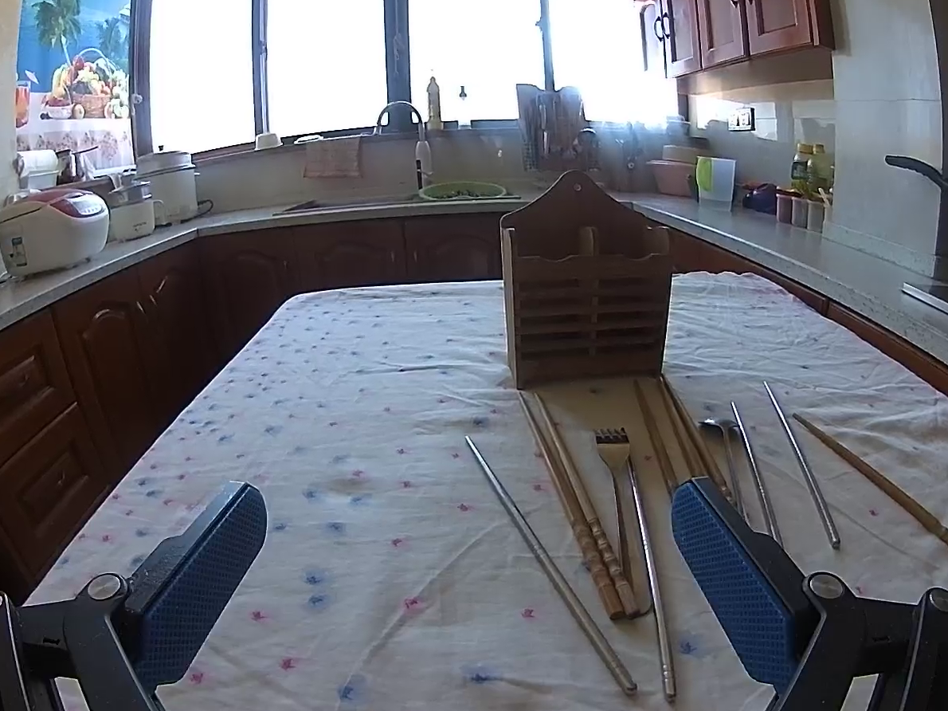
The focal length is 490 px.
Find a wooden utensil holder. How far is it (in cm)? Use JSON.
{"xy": [584, 263], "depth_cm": 39.6}
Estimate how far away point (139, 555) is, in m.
0.23
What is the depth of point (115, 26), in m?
1.52
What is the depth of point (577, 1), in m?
1.82
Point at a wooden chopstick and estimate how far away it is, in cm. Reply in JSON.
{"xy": [836, 446], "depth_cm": 29.3}
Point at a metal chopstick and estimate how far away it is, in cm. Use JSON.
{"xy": [558, 579], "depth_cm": 22.4}
